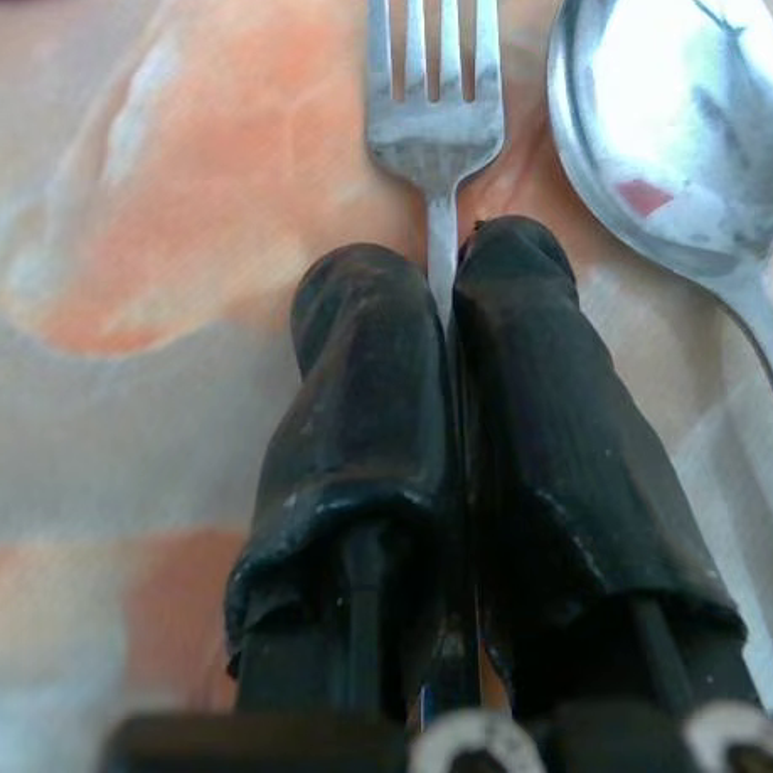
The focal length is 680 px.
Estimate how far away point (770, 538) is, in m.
0.09
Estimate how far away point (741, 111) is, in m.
0.10
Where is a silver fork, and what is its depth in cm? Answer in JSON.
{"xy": [428, 142], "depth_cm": 10.8}
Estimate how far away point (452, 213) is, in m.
0.10
